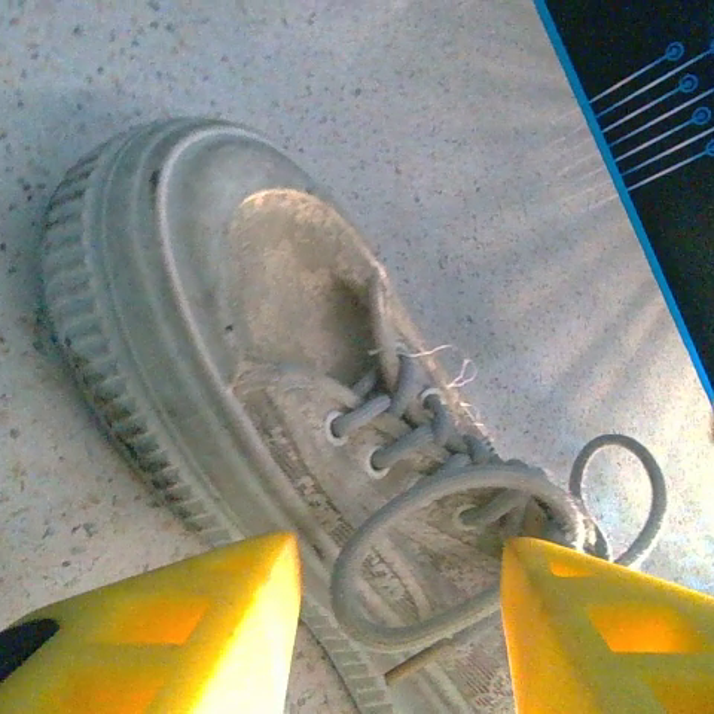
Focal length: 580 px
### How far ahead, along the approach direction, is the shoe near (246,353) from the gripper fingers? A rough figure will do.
52 mm.

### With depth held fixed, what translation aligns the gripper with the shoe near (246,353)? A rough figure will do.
Left: 36 mm / up: 13 mm.

